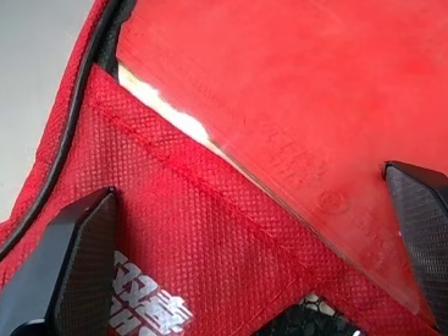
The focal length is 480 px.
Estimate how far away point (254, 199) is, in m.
0.147
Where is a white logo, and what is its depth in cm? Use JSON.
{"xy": [147, 315], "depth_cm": 13.7}
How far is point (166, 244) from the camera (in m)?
0.144
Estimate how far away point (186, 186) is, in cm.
15.2
